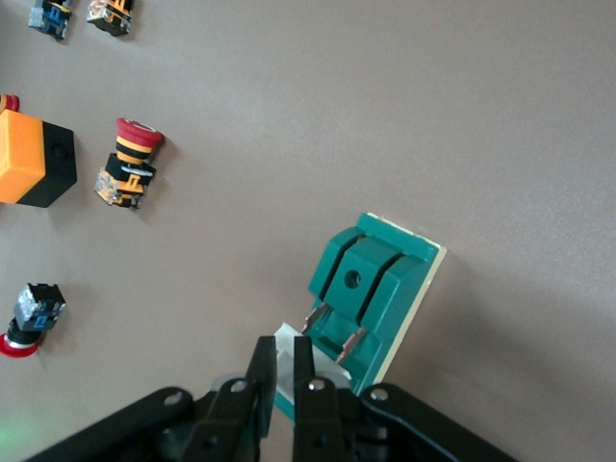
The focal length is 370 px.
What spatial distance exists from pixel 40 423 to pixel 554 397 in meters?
0.48

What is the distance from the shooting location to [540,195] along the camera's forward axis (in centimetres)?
17.6

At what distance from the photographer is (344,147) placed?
0.778ft

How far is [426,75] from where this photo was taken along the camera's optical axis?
0.21m

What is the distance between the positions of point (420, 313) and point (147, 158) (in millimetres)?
283

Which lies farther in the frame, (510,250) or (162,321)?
(162,321)

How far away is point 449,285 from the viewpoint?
0.635 ft

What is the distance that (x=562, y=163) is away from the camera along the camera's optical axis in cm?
17.3

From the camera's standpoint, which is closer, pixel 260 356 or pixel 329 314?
pixel 260 356

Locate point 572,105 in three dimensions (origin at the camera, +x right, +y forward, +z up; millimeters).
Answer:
(123, 174, 60)

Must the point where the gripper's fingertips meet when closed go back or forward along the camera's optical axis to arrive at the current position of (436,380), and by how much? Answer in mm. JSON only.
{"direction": "forward", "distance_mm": 28}

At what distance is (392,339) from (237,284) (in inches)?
5.04

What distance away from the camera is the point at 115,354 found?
34.1 cm

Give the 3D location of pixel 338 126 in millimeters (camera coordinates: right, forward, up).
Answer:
(18, 241, 69)

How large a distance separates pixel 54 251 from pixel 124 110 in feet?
0.61

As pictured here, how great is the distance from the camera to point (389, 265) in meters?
0.17

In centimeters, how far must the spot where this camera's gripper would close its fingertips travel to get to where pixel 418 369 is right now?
7.7

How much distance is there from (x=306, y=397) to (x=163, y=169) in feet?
0.92

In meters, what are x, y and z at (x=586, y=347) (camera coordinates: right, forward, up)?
(0.120, 0.161, -0.050)

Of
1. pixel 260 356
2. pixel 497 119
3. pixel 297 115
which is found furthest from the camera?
pixel 297 115

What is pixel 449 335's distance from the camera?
7.52 inches

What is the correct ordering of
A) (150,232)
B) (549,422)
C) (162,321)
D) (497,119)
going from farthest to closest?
(150,232)
(162,321)
(497,119)
(549,422)

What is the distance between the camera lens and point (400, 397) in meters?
0.11

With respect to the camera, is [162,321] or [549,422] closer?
[549,422]

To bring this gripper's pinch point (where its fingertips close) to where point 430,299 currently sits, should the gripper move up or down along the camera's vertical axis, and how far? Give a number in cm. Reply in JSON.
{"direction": "up", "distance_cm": 2.4}

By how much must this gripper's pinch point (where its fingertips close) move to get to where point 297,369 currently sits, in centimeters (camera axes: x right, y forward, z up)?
(0.6, -2.9, 1.0)

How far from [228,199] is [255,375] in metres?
0.18
